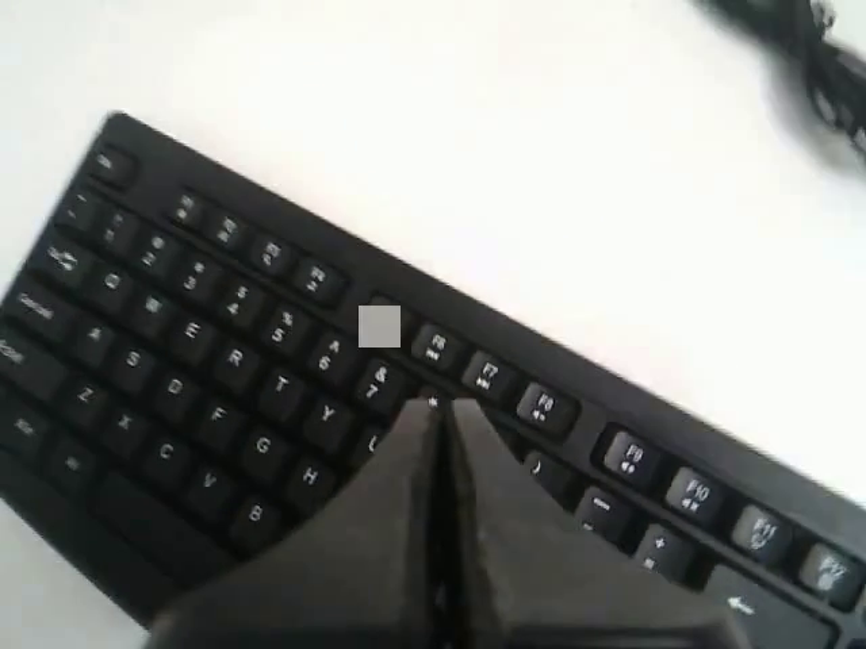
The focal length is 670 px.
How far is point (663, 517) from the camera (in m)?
0.193
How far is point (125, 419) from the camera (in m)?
0.234
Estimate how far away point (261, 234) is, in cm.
23.5
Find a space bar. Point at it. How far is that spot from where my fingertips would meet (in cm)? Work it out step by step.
Where the fingertips would meet: at (440, 484), depth ≈ 12.0 cm
Space bar: at (169, 541), depth ≈ 22.4 cm
Ahead = object depth - fingertip depth = 22.4 - 12.0 = 10.4 cm
Right of the fingertips ≈ -8.9 cm
Down from the fingertips ≈ 4.8 cm
Total distance = sqrt(ahead^2 + right^2 + down^2) = sqrt(10.4^2 + (-8.9)^2 + 4.8^2) = 14.5 cm
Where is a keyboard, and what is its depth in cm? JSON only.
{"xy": [194, 398], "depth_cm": 23.0}
